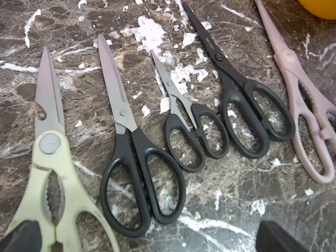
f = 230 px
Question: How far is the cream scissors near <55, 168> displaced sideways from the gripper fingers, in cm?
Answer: left: 6.9

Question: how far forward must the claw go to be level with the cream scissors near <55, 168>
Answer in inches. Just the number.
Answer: 2.7

